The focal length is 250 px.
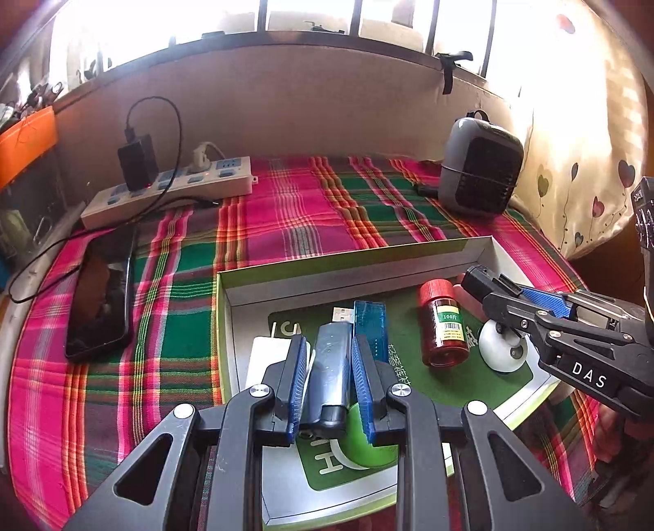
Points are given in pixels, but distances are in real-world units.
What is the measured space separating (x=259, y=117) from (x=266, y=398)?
15.07 inches

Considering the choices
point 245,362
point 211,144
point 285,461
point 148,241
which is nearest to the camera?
point 285,461

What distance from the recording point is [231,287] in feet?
0.523

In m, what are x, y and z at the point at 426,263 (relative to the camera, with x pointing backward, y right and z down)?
(-0.200, 0.084, -0.012)

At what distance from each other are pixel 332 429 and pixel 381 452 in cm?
2.6

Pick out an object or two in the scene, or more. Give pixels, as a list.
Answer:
- window (310, 24)

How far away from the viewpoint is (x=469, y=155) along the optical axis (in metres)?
0.240

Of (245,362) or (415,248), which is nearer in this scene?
(245,362)

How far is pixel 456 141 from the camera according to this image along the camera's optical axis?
24.2cm

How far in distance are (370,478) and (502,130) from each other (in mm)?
375

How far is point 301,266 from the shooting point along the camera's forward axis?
0.165 meters

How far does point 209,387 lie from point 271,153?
0.356 metres

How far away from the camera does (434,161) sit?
420 millimetres

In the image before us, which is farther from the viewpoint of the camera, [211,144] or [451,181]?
[211,144]

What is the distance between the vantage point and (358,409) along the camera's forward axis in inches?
4.00

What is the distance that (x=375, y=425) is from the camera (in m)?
0.068

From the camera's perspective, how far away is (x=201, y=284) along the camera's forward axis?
7.23 inches

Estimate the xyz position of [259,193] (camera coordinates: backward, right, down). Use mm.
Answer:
(-291, -83, -103)
